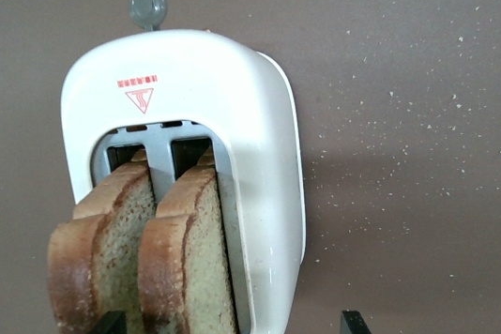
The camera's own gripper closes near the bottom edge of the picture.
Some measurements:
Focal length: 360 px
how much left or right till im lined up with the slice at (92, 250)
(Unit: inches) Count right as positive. -2.4
